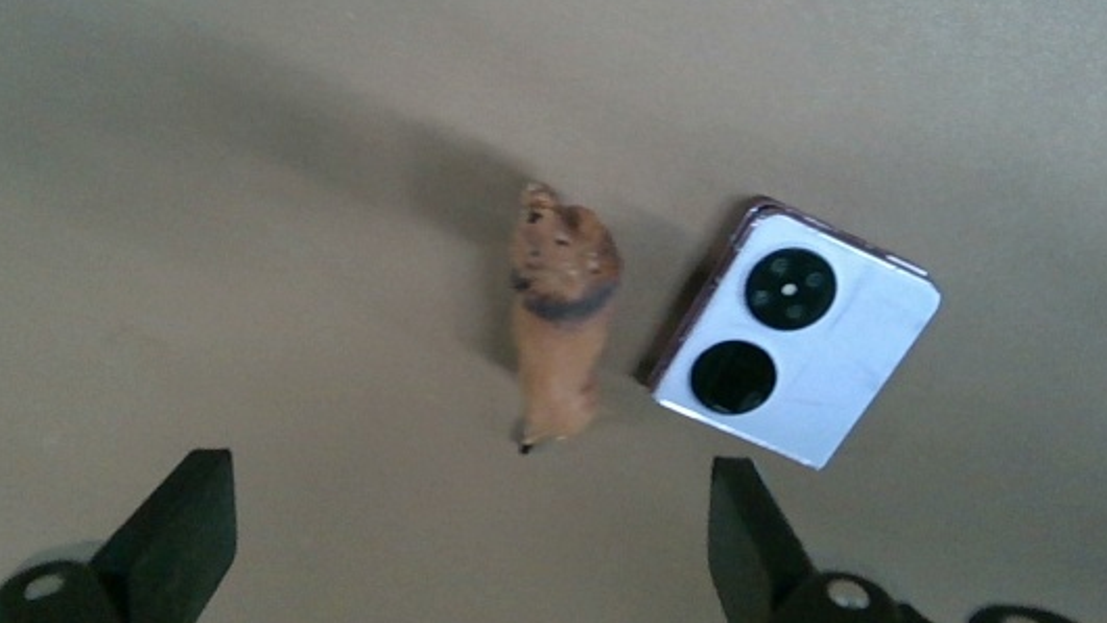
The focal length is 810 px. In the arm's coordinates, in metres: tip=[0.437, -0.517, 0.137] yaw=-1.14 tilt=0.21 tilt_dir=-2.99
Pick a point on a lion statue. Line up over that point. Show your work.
Lion statue: at (560, 316)
Spot straight below the gripper: (507, 318)
Error right in the image ≈ 0.017 m
Error up in the image ≈ 0.009 m
Image right, in the arm's axes = (cos(yaw), sin(yaw)) = (cos(-1.14), sin(-1.14)) = (0.418, -0.909)
Image up, in the arm's axes = (-sin(yaw), cos(yaw)) = (0.909, 0.418)
Move = error right × image right + error up × image up = 0.017 × (0.418, -0.909) + 0.009 × (0.909, 0.418) = (0.015, -0.012) m
New position = tip + move = (0.437, -0.517) + (0.015, -0.012) = (0.452, -0.529) m
Distance to move = √(0.015² + (-0.012)²) = 0.019 m
Lined up before the move (within 0.02 m)? 0.019 < 0.02, so yes
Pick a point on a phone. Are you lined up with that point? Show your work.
Phone: at (794, 337)
Spot straight below the gripper: (507, 318)
Error right in the image ≈ 0.097 m
Error up in the image ≈ -0.021 m
Image right, in the arm's axes = (cos(yaw), sin(yaw)) = (cos(-1.14), sin(-1.14)) = (0.418, -0.909)
Image up, in the arm's axes = (-sin(yaw), cos(yaw)) = (0.909, 0.418)
Move = error right × image right + error up × image up = 0.097 × (0.418, -0.909) + (-0.021) × (0.909, 0.418) = (0.021, -0.097) m
New position = tip + move = (0.437, -0.517) + (0.021, -0.097) = (0.458, -0.614) m
Distance to move = √(0.021² + (-0.097)²) = 0.099 m
Lined up (within 0.02 m)? 0.099 ≥ 0.02, so no
